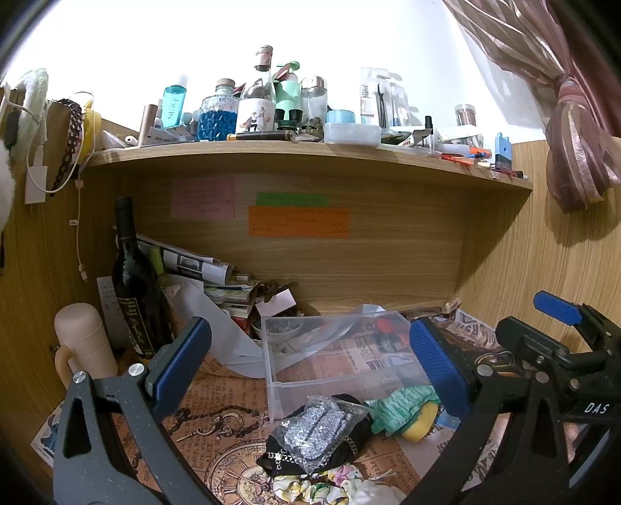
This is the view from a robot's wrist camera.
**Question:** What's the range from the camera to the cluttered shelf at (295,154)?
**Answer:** 25.0 centimetres, roughly.

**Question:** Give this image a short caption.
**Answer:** Robot grippers at a cluttered wooden nook

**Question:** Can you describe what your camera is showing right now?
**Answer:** Black gripper arms with blue pads reach toward a clear plastic bin and some crumpled items on a patterned surface, beneath a curved wooden shelf crowded with bottles and small containers.

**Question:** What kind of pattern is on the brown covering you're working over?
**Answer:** It has a vintage-style print with ornate dials and text.

